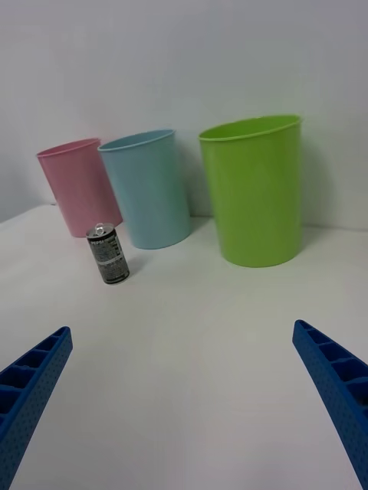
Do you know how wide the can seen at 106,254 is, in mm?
Looks like 50 millimetres.
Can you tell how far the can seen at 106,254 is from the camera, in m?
Maybe 0.535 metres.
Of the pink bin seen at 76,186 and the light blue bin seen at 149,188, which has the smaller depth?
The light blue bin is nearer.
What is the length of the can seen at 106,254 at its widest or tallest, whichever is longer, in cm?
Best guess, 11.5 centimetres.
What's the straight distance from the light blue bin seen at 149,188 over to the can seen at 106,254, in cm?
About 15.7 centimetres apart.
